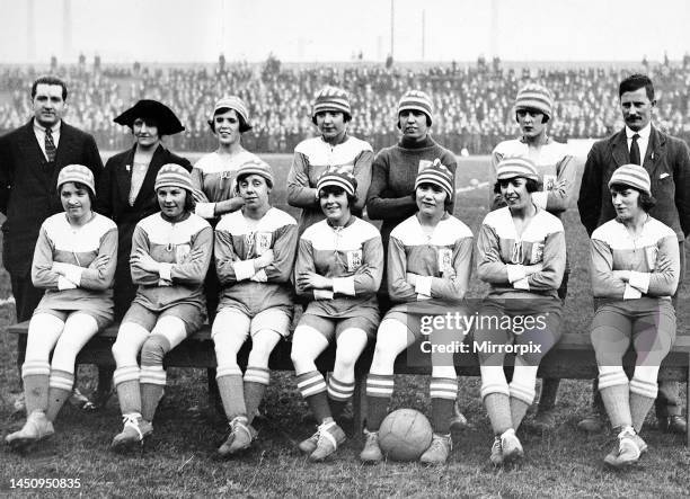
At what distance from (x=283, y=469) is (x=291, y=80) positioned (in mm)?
34198

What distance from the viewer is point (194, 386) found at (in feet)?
22.2

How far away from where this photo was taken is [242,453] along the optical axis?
5.06 m

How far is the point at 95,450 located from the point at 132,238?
4.83ft

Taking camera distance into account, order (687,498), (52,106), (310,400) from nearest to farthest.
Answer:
(687,498), (310,400), (52,106)

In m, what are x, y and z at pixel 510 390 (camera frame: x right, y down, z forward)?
(0.96, 0.82, 5.18)

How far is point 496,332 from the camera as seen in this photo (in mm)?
5355

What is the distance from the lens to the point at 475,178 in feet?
74.0

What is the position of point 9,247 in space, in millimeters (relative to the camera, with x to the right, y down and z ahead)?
(-2368, -16, 6297)

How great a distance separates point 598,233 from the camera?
5.46 metres

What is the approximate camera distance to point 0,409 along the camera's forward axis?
6.04 m

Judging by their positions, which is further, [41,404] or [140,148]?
[140,148]

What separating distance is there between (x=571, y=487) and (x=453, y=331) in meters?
1.18

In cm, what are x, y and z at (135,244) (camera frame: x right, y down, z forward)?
(-136, -3, 580)

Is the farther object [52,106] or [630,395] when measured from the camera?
[52,106]

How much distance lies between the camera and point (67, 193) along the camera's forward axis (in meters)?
5.84

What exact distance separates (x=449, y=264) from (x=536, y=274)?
0.54 metres

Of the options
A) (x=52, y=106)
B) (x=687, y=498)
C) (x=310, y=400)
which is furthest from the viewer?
(x=52, y=106)

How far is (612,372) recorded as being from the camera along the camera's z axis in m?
5.09

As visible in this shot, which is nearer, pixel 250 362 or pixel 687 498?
pixel 687 498

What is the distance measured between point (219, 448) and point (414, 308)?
144 centimetres

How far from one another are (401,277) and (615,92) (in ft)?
105

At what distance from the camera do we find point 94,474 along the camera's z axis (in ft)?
15.8
